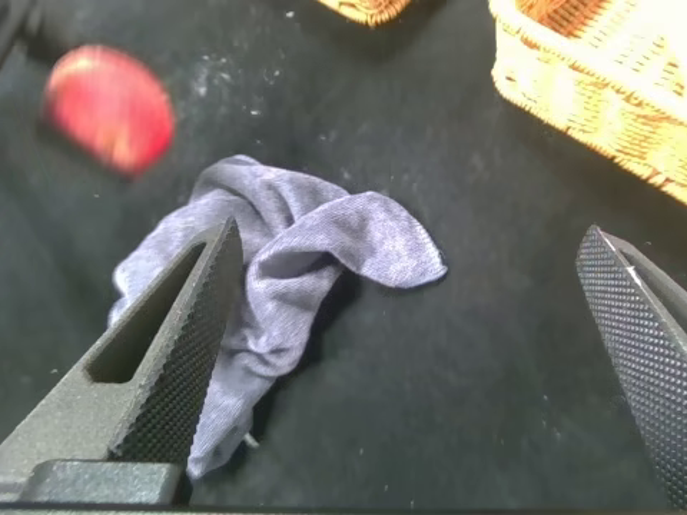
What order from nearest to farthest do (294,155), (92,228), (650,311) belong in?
(650,311)
(294,155)
(92,228)

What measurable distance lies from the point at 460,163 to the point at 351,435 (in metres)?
0.18

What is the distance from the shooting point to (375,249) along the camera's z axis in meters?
0.28

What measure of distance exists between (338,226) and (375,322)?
0.206ft

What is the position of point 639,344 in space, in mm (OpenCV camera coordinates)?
(63, 18, 93)

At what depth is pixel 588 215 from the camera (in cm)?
26.1

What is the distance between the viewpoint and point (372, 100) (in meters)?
0.33

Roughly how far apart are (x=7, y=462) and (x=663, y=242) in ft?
0.94

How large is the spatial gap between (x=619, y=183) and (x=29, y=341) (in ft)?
1.40

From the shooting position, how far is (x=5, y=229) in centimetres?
41.2

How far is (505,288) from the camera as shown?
0.869ft

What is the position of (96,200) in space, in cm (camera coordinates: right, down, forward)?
(-19.9, -4.6, 38.9)

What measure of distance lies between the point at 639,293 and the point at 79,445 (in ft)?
0.35

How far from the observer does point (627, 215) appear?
0.833 ft

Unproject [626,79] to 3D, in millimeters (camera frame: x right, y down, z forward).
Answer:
(133, -84, 209)

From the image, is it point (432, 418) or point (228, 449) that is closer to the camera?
point (432, 418)

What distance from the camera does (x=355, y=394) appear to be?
0.28 meters

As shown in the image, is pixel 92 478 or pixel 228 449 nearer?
pixel 92 478

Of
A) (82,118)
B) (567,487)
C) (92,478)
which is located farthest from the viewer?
(82,118)

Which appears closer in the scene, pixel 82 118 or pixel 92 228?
pixel 82 118

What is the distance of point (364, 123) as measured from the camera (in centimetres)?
33.0

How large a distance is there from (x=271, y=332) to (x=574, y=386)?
169 millimetres

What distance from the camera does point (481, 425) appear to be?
0.25 m
